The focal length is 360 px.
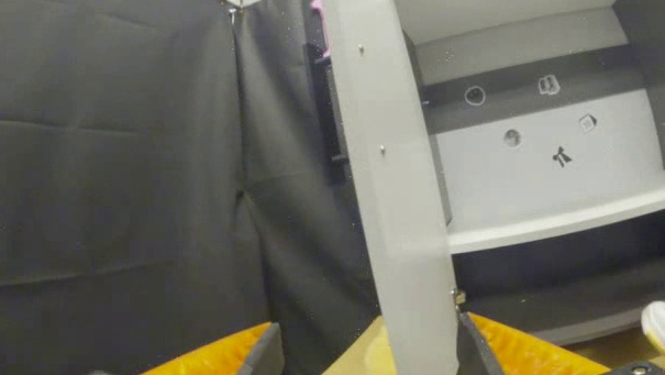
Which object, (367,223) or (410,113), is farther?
(410,113)

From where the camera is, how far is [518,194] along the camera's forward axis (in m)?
0.655

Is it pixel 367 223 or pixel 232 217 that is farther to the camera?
pixel 232 217

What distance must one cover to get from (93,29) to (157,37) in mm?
266

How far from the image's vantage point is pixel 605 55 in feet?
1.773

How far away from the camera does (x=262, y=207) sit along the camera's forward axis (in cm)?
108.9

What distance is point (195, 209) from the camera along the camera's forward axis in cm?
101.7

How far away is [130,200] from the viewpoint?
0.858 metres

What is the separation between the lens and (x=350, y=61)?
271mm

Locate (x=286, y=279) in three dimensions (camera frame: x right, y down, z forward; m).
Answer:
(-0.143, 0.322, 1.037)

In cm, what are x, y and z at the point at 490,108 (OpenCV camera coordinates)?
(32.9, -18.2, 66.0)

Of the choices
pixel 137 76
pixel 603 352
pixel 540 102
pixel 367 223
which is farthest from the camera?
pixel 137 76

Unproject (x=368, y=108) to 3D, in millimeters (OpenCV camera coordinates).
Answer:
(31, -76, 290)

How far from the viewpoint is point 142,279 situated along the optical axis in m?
0.829

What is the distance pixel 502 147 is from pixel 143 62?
1.081m

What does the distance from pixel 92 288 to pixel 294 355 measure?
644 mm

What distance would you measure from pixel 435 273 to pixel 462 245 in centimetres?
11.9

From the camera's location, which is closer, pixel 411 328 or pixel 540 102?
pixel 411 328

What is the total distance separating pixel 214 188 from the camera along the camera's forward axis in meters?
1.050

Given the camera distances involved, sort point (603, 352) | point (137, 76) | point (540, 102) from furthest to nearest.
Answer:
point (137, 76) > point (540, 102) > point (603, 352)

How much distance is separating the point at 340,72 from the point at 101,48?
0.965 meters

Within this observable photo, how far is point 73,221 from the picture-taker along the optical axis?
697mm

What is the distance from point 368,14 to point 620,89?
1.991ft
